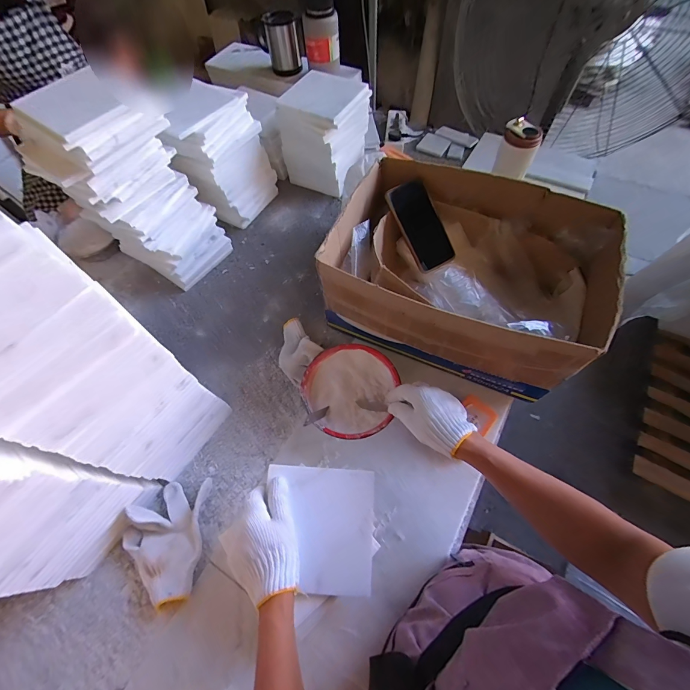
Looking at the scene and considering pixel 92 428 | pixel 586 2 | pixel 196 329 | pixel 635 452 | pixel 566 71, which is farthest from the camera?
pixel 635 452

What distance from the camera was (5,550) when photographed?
36.0 cm

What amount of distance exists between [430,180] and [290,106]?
1.172 ft

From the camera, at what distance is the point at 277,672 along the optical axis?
326 millimetres

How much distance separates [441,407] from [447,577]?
0.702 feet

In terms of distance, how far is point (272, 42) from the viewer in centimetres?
89.4

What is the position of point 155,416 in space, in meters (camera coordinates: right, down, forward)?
(-0.260, 0.098, 0.462)

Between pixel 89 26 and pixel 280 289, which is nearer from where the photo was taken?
pixel 280 289

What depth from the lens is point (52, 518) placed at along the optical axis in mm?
393

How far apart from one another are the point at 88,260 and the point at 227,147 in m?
0.407

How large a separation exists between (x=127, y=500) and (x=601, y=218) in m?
0.841

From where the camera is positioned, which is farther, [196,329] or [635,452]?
[635,452]

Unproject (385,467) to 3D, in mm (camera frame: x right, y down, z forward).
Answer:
(67, 203, 559)

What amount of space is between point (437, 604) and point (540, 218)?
0.608 metres

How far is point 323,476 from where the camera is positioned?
481mm

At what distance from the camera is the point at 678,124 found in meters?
1.503

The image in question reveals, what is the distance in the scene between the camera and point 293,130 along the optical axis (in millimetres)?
768

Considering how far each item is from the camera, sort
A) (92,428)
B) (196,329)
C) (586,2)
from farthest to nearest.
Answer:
(586,2), (196,329), (92,428)

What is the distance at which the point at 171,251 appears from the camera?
0.706 metres

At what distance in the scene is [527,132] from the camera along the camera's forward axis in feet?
2.303

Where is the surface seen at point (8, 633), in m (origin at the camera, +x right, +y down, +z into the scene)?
(-0.483, 0.413, 0.483)

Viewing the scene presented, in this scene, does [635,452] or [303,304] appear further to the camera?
[635,452]

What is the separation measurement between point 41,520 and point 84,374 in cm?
18.7
